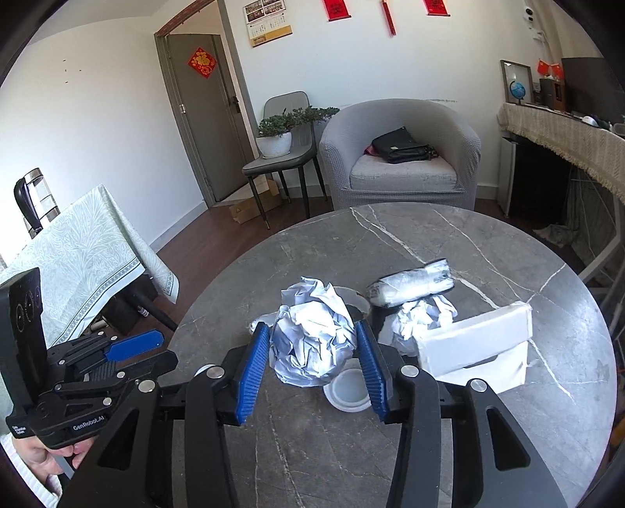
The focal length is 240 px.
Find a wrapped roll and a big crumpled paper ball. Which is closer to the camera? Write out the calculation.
Wrapped roll: at (409, 285), depth: about 14.1 cm
Big crumpled paper ball: at (312, 335), depth: about 10.7 cm
Depths: 10.7 < 14.1
Closer to the camera: big crumpled paper ball
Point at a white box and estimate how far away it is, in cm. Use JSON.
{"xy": [475, 343], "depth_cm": 10.1}
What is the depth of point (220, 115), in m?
2.116
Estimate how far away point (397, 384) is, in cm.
7.4
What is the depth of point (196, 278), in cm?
129.4
